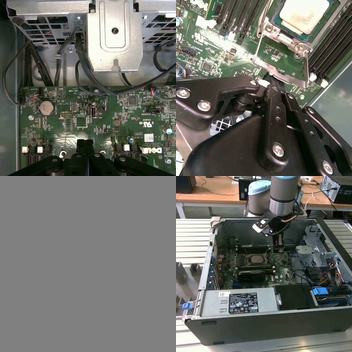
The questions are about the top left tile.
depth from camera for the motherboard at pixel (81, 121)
20.7 centimeters

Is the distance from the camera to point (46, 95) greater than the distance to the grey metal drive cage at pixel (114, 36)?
Yes

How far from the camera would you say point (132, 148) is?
19.2 centimeters

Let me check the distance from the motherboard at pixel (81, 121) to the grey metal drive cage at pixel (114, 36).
12.5 centimeters

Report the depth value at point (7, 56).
17.3 centimeters

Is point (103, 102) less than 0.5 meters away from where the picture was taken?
Yes

